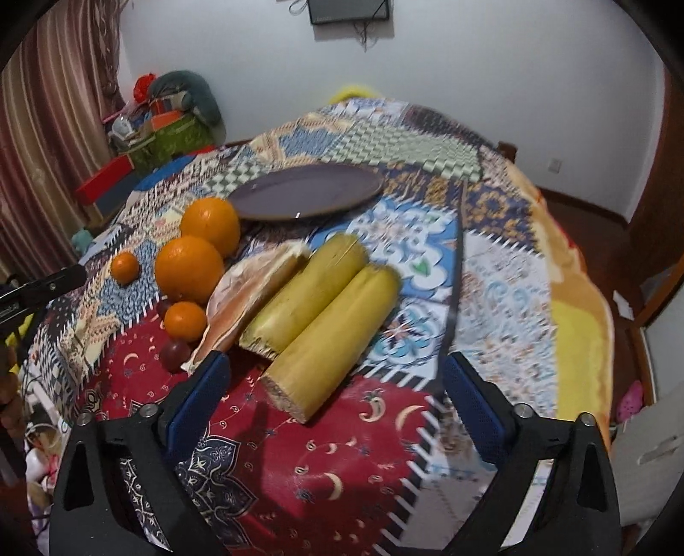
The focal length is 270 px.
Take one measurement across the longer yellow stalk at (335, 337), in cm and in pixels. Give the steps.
Real size ≈ 3.3 cm
Edge pixels: (314, 320), (358, 357)
Size in the image = sqrt((358 - 314)^2 + (357 - 320)^2) = 57 px
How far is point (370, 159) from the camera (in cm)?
39.7
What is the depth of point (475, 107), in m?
1.035
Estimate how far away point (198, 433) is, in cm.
7.2
